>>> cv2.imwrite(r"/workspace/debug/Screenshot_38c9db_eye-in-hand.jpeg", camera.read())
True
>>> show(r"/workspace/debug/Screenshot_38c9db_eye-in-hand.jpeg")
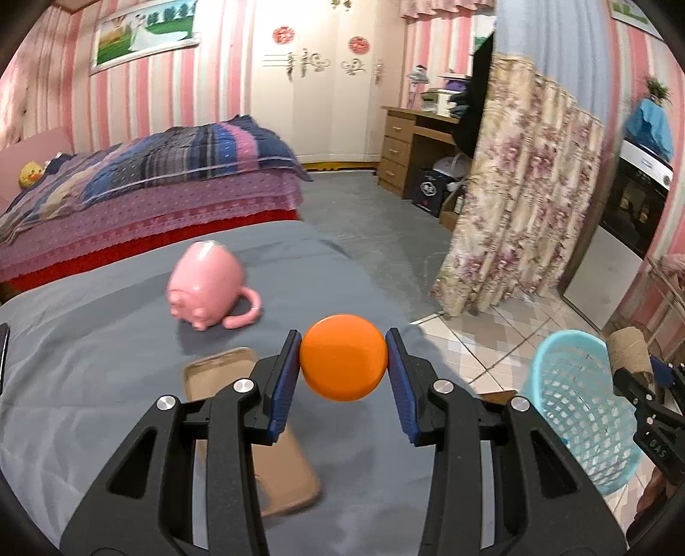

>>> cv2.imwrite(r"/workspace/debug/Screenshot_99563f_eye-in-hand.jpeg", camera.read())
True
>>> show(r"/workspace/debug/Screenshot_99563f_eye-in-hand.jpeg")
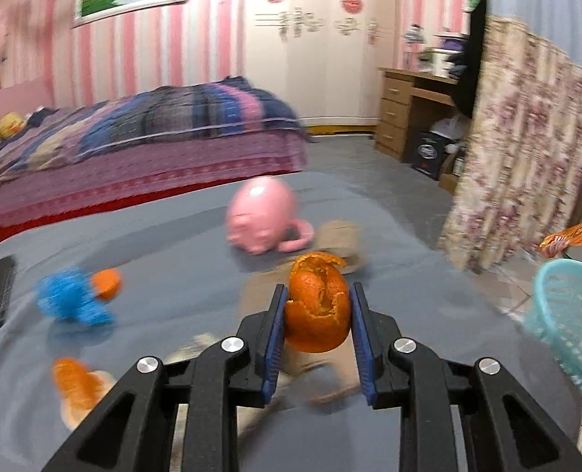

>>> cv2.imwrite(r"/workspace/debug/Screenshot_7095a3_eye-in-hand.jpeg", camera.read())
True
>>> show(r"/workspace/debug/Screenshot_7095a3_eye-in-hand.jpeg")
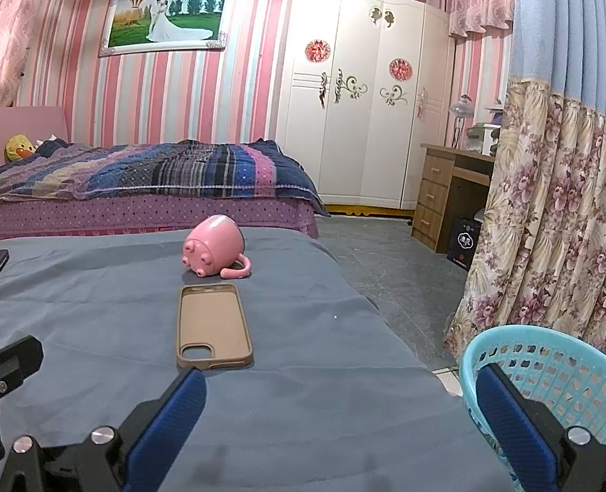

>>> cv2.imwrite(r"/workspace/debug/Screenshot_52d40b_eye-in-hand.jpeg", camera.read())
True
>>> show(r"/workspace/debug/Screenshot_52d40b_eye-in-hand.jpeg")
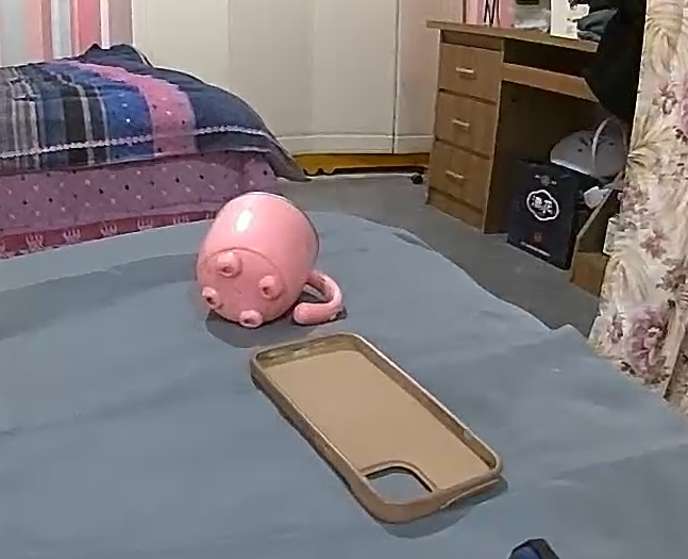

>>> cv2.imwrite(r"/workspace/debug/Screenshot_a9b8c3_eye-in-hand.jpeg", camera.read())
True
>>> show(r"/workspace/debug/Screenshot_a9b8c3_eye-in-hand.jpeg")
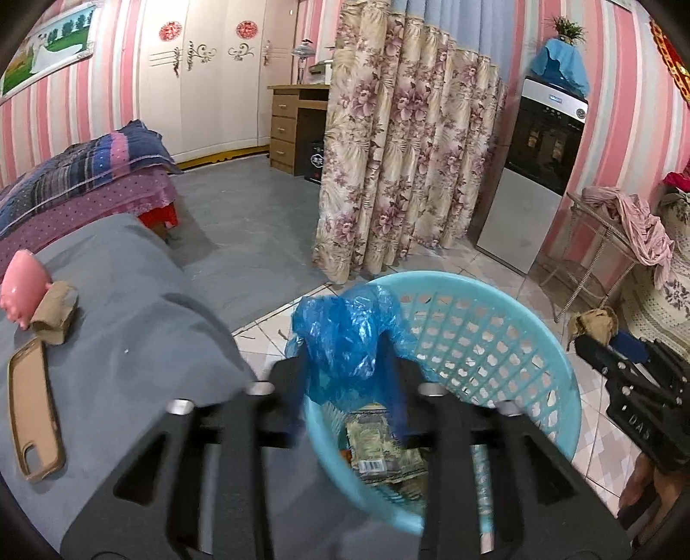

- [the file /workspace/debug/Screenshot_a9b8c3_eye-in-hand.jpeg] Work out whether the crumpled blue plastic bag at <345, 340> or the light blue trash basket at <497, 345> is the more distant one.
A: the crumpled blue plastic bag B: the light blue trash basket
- B
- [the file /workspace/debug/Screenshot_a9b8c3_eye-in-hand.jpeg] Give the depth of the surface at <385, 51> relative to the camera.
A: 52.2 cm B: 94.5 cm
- A
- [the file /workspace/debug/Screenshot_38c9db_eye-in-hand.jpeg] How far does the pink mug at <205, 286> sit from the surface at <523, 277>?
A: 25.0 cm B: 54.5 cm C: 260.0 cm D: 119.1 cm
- D
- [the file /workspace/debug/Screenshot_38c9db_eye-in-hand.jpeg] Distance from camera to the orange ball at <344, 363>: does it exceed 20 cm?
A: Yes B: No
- B
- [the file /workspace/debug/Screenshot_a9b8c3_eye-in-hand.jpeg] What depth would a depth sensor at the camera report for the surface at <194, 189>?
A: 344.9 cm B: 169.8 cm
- B
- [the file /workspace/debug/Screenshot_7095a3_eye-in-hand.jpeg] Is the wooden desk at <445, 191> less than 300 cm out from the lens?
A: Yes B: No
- A
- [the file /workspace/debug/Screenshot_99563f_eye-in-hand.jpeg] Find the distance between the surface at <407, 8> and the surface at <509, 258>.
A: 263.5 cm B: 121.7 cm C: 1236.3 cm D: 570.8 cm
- A
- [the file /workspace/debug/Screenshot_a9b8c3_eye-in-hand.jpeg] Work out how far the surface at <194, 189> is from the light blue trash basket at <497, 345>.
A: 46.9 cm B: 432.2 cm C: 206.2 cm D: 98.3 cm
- C
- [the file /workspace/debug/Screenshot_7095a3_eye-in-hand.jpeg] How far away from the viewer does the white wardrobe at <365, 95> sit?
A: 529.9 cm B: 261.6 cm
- B
